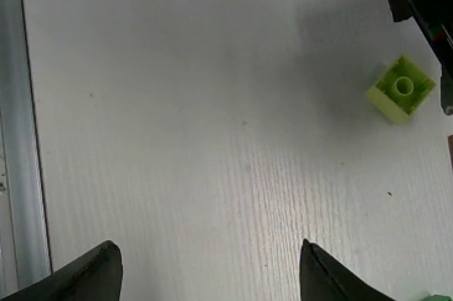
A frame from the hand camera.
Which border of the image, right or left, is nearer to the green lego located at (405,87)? Right
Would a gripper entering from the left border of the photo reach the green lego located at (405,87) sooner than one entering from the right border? No
